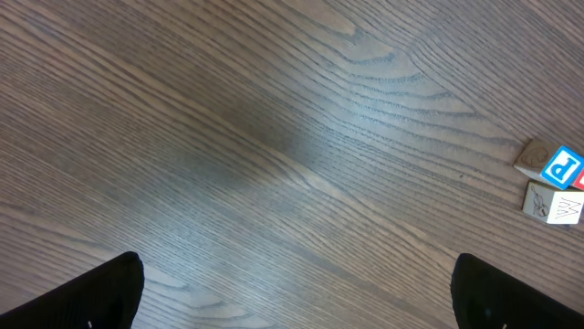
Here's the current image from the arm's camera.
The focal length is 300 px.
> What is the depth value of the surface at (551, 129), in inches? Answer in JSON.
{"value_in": 10.7}
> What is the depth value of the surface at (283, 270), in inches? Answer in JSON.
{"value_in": 11.6}
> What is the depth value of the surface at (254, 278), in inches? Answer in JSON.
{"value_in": 11.6}
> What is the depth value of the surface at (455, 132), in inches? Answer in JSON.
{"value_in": 10.6}
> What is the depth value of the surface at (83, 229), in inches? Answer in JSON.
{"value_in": 10.7}
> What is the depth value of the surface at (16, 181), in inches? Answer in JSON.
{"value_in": 10.1}
